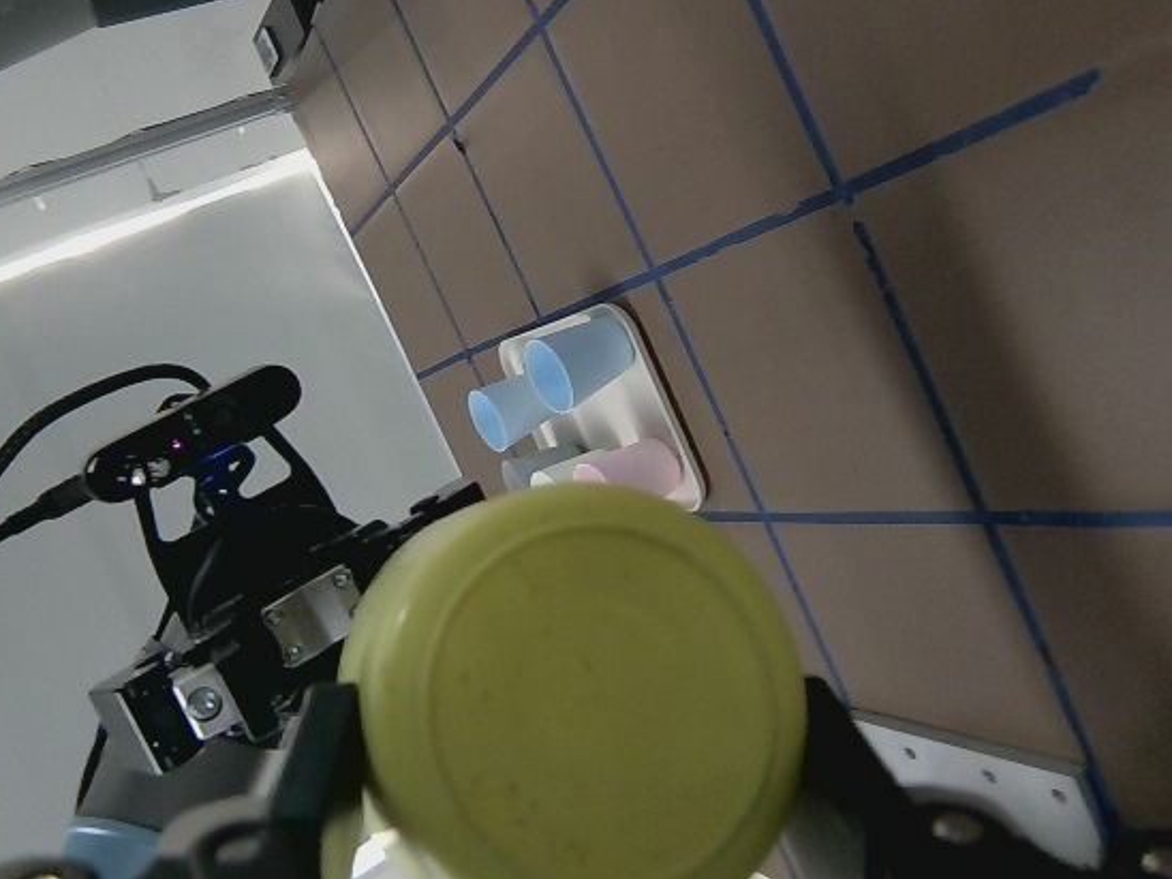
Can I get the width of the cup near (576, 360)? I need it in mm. 64 mm.
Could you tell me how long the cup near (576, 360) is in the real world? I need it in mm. 103 mm.
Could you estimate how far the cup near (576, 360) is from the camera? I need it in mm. 919 mm.
